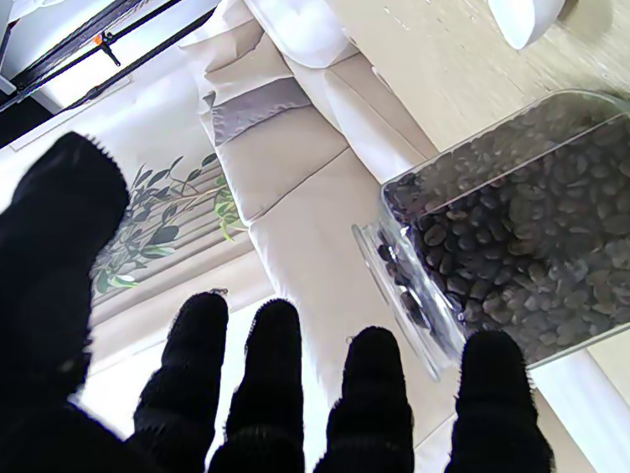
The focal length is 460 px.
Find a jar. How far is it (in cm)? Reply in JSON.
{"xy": [547, 237], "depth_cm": 19.6}
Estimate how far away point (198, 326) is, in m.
0.129
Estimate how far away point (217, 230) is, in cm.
73.4
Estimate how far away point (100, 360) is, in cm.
69.8
